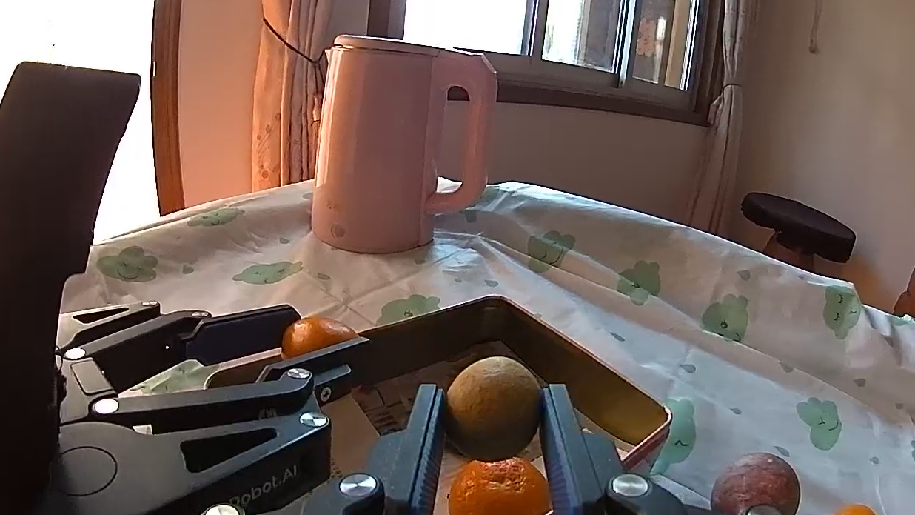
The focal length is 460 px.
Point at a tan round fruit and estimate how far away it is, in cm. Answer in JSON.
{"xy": [492, 400], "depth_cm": 10.9}
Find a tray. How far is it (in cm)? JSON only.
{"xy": [418, 350], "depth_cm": 28.4}
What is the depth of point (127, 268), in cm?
32.7
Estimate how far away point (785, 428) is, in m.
0.266
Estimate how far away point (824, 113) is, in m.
1.767
